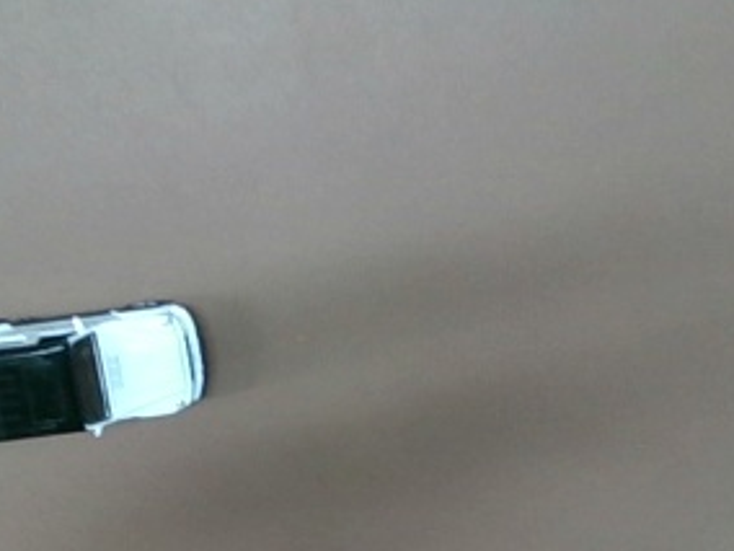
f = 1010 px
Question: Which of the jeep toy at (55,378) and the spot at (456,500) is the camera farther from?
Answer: the spot at (456,500)

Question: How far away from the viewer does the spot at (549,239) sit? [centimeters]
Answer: about 48.6 cm

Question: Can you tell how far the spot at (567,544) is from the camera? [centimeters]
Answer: about 51.0 cm

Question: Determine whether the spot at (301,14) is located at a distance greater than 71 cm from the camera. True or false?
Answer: false

